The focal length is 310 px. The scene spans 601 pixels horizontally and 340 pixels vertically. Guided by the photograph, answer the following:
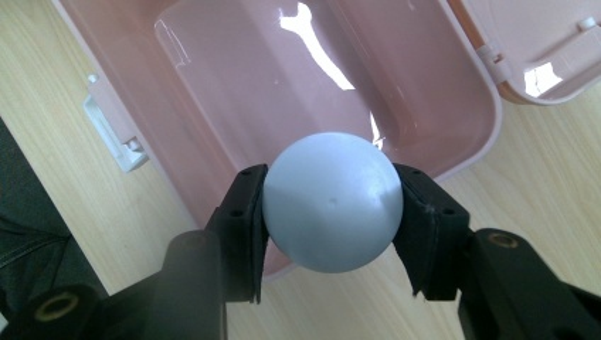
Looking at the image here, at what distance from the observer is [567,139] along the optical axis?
270 millimetres

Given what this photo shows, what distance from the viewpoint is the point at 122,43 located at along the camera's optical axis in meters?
0.18

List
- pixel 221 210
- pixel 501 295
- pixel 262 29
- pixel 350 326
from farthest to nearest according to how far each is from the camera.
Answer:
pixel 350 326 > pixel 262 29 > pixel 221 210 > pixel 501 295

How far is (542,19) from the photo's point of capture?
0.18 meters

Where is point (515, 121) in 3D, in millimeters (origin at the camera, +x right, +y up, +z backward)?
(190, 43, -270)

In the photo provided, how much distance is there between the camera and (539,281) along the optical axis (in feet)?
0.18

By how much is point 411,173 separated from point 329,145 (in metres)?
0.03

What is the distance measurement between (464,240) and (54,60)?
342 mm

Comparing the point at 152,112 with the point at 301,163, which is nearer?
the point at 301,163

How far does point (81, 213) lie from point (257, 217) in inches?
10.80

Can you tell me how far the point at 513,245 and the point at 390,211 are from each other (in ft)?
0.10

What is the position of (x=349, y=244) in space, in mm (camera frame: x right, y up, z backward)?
(13, -20, -84)

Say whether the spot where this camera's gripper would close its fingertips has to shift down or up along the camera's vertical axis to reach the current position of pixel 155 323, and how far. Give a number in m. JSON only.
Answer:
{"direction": "down", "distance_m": 0.018}

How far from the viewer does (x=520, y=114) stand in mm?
269

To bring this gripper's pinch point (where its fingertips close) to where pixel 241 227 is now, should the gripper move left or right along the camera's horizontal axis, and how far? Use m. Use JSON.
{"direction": "left", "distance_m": 0.023}

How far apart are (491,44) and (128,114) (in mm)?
173

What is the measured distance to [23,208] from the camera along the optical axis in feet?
1.19

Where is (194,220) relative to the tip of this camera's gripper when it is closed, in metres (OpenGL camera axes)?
(-0.060, -0.018, -0.037)

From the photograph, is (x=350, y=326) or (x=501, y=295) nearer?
(x=501, y=295)

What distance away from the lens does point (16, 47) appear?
0.884 ft

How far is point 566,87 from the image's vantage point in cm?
16.3

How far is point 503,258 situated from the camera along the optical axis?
0.201 ft

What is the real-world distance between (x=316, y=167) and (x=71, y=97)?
28.6 centimetres

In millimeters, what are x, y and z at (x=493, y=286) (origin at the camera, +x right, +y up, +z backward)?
(36, -22, -57)

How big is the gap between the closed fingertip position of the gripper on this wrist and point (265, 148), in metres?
0.17

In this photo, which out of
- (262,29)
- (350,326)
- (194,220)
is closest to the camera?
(194,220)

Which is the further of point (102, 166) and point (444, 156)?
point (102, 166)
